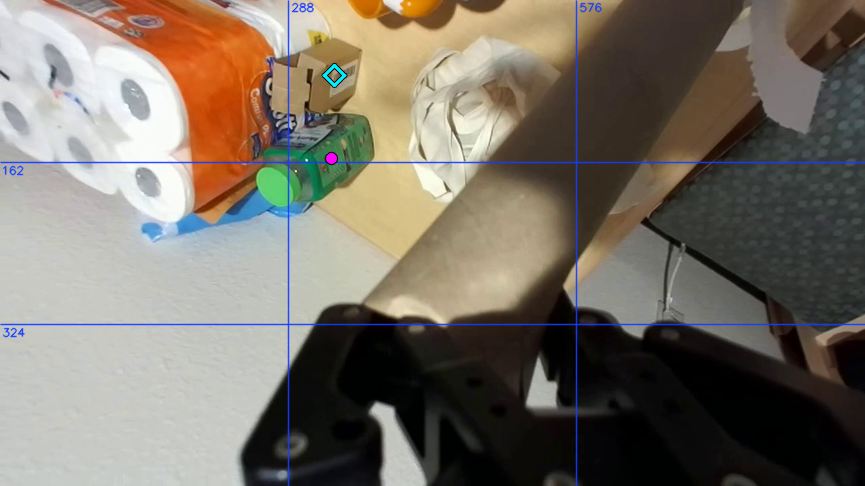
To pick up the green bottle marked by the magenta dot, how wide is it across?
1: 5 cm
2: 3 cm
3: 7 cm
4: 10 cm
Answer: 4
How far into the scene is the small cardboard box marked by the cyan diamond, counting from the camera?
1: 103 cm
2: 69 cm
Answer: 2
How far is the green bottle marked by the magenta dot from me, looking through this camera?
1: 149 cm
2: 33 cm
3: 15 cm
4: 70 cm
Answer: 4
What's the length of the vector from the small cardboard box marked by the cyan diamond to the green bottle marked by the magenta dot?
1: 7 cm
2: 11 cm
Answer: 2
